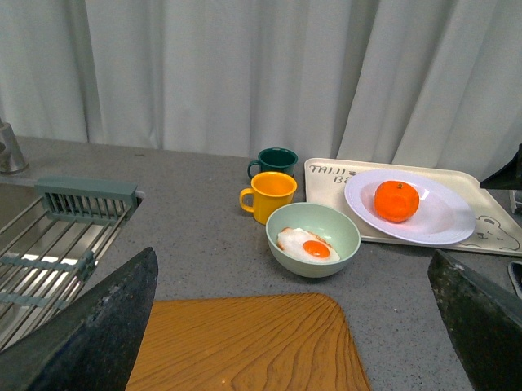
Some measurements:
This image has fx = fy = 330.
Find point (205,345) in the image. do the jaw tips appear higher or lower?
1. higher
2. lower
1.

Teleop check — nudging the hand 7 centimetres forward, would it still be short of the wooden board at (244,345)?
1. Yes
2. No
1.

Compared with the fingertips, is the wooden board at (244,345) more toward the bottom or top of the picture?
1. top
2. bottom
2.

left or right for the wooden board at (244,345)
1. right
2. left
2.

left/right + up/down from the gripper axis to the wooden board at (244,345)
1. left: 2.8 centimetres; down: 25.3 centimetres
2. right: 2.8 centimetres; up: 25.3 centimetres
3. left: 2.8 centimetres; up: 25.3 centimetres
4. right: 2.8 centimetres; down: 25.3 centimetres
1.

